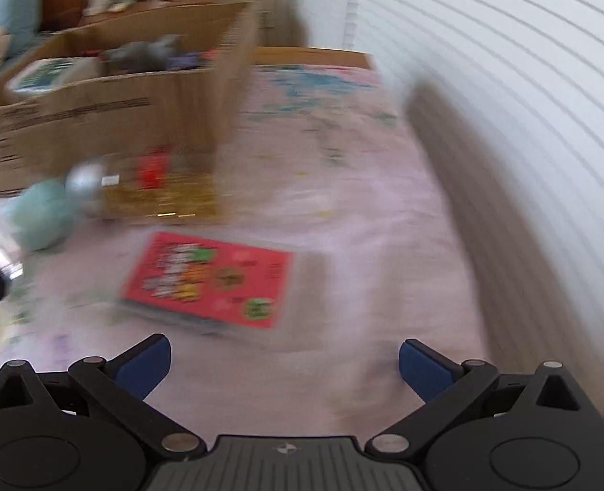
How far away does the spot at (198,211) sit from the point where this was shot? Close to 19.4 centimetres.
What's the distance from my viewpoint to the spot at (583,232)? It's roughly 23.2 centimetres from the lens.
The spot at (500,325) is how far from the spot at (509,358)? It comes to 4.0 centimetres.
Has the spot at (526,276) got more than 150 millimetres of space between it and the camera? yes
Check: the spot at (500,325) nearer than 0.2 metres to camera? no
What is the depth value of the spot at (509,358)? Approximately 33.7 centimetres.
